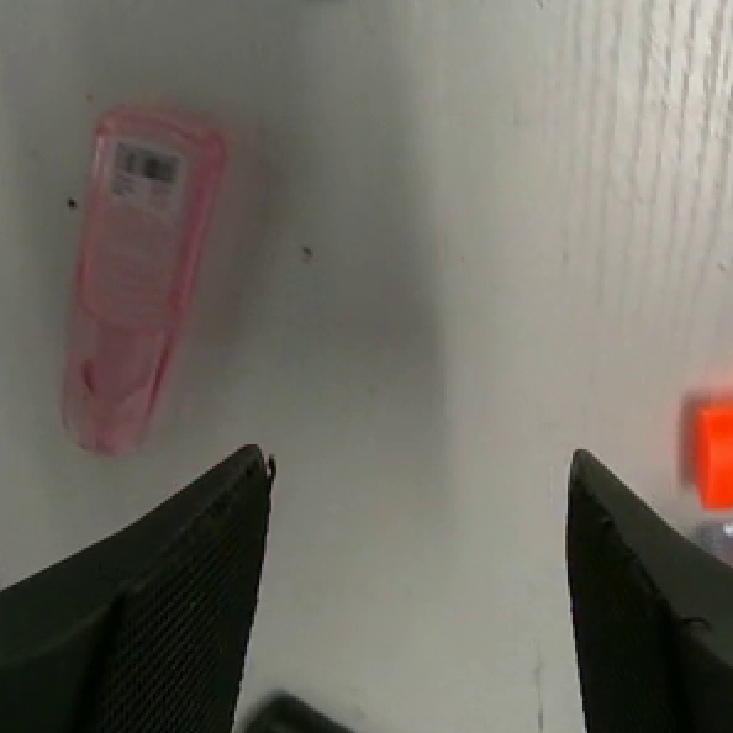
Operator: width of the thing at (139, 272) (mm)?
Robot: 26
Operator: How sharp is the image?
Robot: The image is rather soft and blurry, with little fine detail.
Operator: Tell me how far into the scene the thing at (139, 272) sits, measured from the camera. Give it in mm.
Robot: 213
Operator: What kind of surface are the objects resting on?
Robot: They are on a plain, pale grey or white surface with a few small dark specks.
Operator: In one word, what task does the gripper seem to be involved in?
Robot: Grasping
